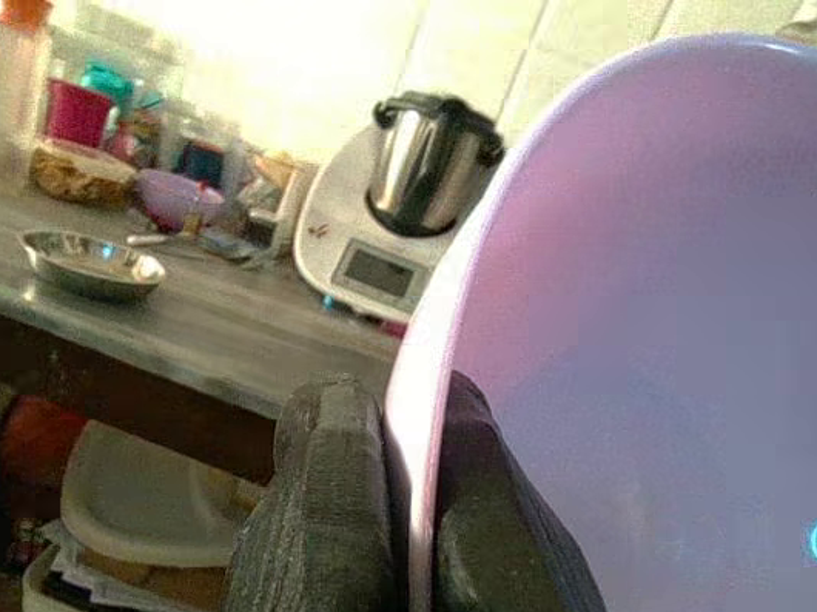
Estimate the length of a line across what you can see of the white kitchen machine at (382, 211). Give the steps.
Physical size: about 31.5 cm
Edge pixels: (333, 298), (448, 97)
Apparent size = sqrt((448 - 333)^2 + (298 - 97)^2) = 232 px
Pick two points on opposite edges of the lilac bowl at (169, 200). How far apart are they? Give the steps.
Physical size: about 12.4 cm
Edge pixels: (138, 188), (214, 218)
Apparent size = sqrt((214 - 138)^2 + (218 - 188)^2) = 82 px
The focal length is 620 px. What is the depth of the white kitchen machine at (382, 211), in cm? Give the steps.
Depth = focal length * physical size / apparent size = 620 * 31.5 / 232 = 84.2 cm
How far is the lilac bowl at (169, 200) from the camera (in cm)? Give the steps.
Depth = focal length * physical size / apparent size = 620 * 12.4 / 82 = 93.8 cm
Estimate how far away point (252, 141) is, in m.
1.142
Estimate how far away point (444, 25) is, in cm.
104.1
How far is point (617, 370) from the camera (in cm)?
12.8
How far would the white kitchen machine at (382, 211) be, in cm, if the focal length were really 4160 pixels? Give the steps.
Depth = focal length * physical size / apparent size = 4160 * 31.5 / 232 = 564.8 cm
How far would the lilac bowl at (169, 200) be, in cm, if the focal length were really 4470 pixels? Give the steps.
Depth = focal length * physical size / apparent size = 4470 * 12.4 / 82 = 676.0 cm
